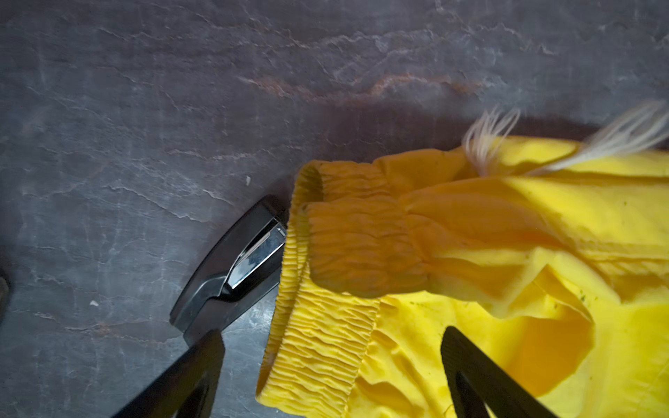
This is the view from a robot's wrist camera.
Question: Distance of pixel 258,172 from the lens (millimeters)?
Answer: 172 mm

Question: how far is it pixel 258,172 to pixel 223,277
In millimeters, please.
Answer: 73 mm

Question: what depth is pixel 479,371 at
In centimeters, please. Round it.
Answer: 7 cm

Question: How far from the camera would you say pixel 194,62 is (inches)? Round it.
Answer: 6 in

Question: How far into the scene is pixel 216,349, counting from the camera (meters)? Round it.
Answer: 0.09 m

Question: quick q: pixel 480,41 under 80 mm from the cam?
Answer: nope

